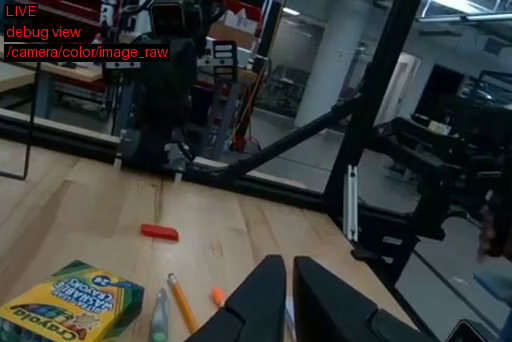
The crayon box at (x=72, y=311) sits 325 mm from the camera.
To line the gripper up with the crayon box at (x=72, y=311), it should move 158 mm left and 134 mm down.
